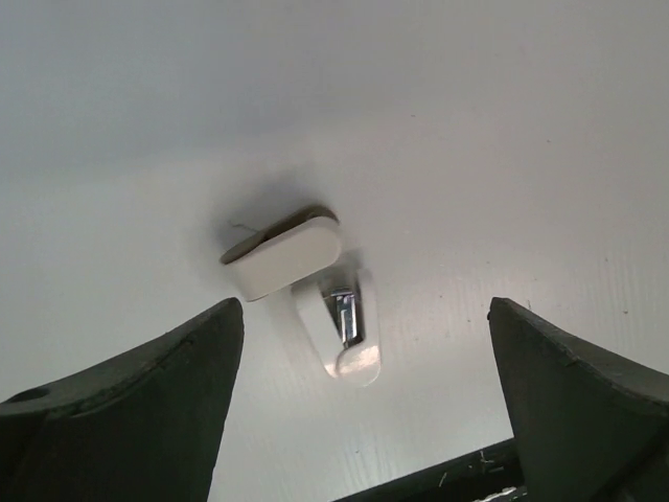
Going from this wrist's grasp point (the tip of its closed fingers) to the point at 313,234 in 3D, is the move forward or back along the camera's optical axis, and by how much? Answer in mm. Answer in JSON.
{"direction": "forward", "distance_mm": 72}

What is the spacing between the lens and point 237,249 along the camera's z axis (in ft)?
0.83

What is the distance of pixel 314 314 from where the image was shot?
249 millimetres

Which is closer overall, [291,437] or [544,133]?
[544,133]

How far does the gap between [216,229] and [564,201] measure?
21.6 cm

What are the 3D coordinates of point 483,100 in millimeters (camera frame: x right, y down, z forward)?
(88, -88, 259)

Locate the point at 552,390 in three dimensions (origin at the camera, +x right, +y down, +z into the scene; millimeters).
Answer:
(48, 30, 94)

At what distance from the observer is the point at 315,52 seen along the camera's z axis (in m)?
0.24

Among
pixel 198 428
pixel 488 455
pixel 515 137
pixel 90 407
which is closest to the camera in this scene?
pixel 90 407

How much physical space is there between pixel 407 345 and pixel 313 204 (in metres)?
0.11

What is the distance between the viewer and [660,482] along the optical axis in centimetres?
6.0

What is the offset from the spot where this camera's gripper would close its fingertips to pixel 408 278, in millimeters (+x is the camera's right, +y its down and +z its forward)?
(35, -1, 128)

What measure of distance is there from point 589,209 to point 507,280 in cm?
7.2

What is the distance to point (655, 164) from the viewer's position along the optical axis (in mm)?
283

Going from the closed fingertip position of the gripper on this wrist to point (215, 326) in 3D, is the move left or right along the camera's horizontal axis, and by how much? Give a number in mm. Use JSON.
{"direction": "left", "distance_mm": 42}

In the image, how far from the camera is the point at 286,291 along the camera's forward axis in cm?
26.9

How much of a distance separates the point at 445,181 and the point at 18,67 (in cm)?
22.6

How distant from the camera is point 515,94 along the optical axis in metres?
0.26

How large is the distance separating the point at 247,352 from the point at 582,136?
0.25m

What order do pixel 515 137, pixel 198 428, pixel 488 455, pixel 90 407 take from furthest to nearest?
1. pixel 488 455
2. pixel 515 137
3. pixel 198 428
4. pixel 90 407

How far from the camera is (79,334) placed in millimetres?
258

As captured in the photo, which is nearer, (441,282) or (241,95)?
(241,95)

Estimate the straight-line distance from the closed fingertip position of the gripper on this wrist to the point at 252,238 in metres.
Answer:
0.12

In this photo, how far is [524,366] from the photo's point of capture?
112mm

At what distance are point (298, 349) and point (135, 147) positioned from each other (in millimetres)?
143

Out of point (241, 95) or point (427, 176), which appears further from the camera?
point (427, 176)

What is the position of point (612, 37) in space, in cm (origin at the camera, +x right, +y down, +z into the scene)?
(17.0, -13.1, 26.1)
